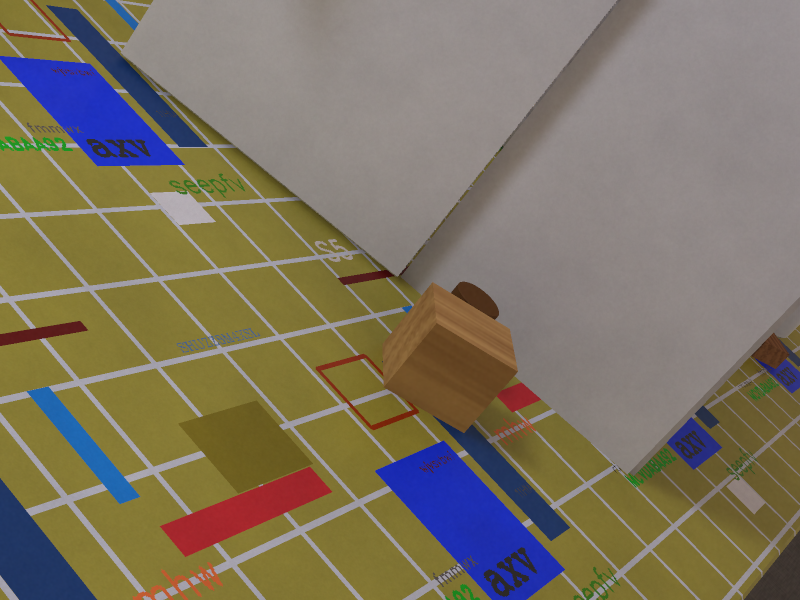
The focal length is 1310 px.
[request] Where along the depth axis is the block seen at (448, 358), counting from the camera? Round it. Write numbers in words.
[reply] Fifty-eight centimetres.
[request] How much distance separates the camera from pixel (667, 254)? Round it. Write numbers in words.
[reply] Sixty-four centimetres.
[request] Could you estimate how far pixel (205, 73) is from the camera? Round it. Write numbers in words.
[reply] Sixty-eight centimetres.
